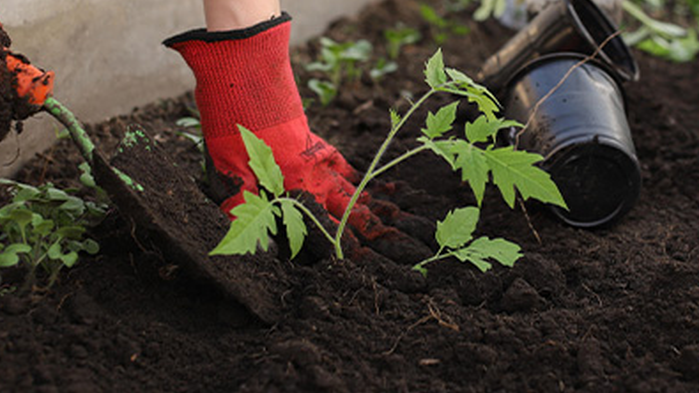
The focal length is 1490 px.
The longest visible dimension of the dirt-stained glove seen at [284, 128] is 9 in.
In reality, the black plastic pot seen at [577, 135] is 3 in wide.
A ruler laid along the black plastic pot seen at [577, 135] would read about 5 in.
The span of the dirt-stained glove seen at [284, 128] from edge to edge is 3 in.
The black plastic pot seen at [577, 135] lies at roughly 43 in from the camera.
